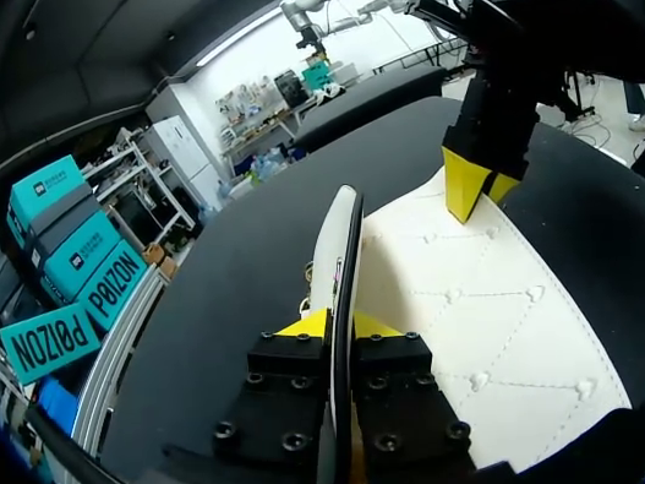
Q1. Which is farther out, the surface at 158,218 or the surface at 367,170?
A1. the surface at 158,218

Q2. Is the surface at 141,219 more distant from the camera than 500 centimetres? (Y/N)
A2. N

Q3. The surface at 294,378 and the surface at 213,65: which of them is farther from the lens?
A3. the surface at 213,65

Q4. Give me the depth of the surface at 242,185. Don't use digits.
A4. four hundred one centimetres

